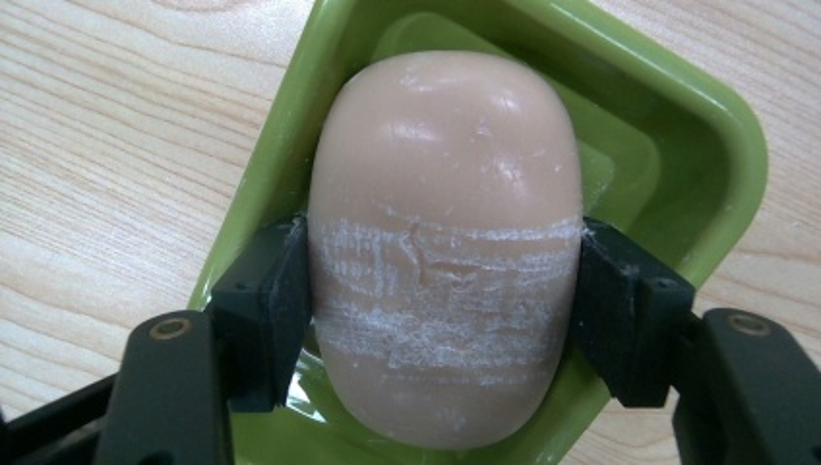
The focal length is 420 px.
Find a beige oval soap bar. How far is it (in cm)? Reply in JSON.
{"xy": [446, 208], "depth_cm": 7.4}
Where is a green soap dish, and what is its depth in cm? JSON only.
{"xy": [668, 130], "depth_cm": 8.6}
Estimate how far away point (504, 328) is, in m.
0.082
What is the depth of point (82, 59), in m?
0.112
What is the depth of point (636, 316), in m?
0.070
